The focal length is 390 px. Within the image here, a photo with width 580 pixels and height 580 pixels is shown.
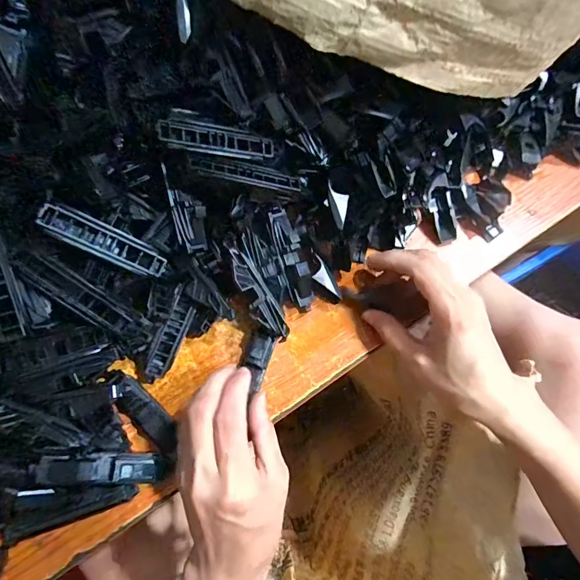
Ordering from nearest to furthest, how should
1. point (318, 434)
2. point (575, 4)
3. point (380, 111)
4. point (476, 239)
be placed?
point (575, 4) < point (380, 111) < point (476, 239) < point (318, 434)

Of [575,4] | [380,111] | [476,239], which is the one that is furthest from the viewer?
[476,239]

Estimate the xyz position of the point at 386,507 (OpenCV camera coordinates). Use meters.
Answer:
(0.098, 0.220, 0.397)

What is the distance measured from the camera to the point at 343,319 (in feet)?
1.022

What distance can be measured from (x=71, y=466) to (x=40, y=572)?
7.5 centimetres

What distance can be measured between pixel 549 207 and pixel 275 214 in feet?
0.812

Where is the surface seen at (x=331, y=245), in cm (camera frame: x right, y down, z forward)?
(3.3, -3.5, 31.1)

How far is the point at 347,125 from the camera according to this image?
292 mm

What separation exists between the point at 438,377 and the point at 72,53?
310mm

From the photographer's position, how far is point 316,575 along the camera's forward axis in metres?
0.464

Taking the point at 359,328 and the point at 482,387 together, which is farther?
the point at 359,328

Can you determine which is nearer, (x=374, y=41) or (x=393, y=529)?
(x=374, y=41)

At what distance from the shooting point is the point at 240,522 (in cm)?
22.1

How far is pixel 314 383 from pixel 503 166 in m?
0.255

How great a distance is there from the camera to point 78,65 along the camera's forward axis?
0.242 meters

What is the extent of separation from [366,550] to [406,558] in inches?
1.65

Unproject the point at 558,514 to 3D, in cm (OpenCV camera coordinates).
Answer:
(19.4, 16.2, 28.3)

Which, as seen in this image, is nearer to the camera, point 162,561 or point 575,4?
point 575,4

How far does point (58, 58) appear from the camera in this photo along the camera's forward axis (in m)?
0.237

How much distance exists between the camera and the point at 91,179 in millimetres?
249

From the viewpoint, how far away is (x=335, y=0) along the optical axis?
0.207m

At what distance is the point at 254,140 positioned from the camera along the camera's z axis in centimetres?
26.0
